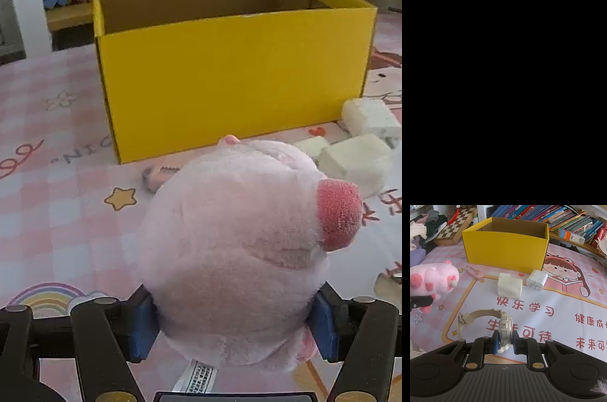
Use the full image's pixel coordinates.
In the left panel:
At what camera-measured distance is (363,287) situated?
0.246m

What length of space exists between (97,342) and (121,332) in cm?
1.6

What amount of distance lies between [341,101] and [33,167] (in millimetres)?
292

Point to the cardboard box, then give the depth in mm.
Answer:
(236, 79), 317 mm

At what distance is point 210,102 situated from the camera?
0.326 metres

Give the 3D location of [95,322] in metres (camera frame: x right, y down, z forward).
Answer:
(-0.025, 0.029, 0.092)

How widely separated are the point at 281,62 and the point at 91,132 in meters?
0.191

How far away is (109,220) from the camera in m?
0.300

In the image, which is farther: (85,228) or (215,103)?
(215,103)

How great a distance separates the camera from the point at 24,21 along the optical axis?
1.626ft

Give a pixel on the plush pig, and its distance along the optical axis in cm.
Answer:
(243, 251), 10.7 cm

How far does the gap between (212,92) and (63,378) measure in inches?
9.29

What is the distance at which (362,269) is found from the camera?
25.6cm

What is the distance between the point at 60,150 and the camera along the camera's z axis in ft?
1.199

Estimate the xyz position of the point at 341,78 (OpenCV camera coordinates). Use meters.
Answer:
(0.126, -0.112, 0.344)

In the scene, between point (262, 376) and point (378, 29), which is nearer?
point (262, 376)

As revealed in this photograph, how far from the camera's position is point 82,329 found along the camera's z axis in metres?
0.088

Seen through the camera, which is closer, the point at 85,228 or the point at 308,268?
the point at 308,268

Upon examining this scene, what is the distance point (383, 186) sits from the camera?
30.5 cm
